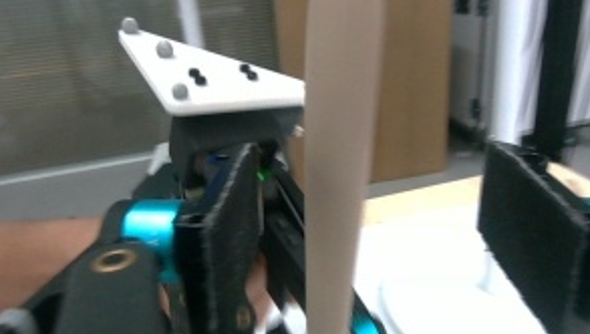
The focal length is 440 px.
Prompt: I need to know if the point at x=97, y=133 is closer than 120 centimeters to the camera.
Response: no

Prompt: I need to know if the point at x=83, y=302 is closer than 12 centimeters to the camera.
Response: yes

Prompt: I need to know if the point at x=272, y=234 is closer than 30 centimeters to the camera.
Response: yes

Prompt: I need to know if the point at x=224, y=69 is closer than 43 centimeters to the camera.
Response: yes

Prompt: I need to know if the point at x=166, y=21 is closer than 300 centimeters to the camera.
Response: yes

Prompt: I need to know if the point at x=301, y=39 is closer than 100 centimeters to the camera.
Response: no

